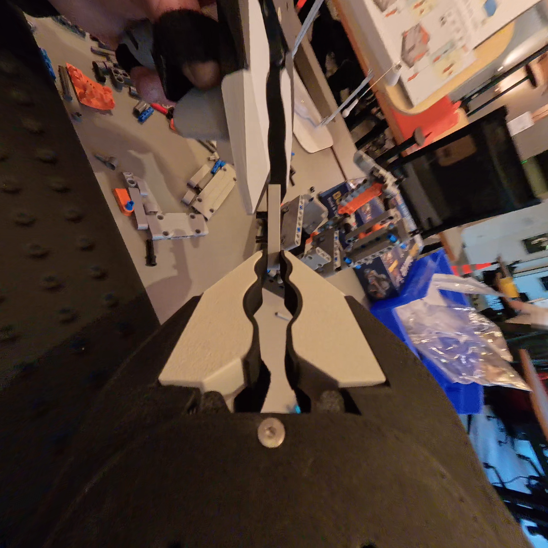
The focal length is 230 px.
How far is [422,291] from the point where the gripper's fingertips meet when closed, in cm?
33.0

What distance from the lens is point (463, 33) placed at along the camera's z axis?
363 millimetres

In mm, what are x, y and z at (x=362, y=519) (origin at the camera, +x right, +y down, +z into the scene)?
(15, 41, 39)

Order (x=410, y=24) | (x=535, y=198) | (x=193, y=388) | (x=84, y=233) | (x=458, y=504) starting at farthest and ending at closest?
(x=535, y=198) > (x=410, y=24) > (x=84, y=233) > (x=193, y=388) > (x=458, y=504)

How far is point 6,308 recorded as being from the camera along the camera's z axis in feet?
0.409

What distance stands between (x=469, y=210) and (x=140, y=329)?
4.936 ft

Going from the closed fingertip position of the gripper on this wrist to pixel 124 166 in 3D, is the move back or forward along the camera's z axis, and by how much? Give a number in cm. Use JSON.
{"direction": "forward", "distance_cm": 5.8}

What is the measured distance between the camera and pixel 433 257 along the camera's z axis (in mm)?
523

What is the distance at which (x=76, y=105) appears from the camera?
0.654 ft

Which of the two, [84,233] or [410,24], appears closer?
[84,233]

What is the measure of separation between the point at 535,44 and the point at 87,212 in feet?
20.978

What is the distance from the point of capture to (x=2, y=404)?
4.50 inches

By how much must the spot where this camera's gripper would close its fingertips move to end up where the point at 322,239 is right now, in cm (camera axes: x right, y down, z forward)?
(6.3, -3.0, 14.5)

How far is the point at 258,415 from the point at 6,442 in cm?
14.8

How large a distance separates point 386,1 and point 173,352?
538 mm

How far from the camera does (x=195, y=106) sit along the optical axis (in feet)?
0.431

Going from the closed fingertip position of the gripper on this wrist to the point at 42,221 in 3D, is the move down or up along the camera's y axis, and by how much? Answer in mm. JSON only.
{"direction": "up", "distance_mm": 19}

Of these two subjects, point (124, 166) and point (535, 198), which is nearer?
point (124, 166)

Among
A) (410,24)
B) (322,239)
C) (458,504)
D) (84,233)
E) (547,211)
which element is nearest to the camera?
(458,504)

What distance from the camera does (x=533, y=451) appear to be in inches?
59.88

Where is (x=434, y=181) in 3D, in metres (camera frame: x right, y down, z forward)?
(0.826, -0.475, 1.180)

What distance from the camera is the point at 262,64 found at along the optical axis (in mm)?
121

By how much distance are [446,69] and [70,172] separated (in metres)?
0.537

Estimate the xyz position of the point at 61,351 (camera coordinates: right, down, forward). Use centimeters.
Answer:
(-12.4, 4.5, 13.4)

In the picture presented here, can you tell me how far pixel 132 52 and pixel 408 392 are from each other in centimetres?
23.4

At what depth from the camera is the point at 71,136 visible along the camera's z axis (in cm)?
17.4
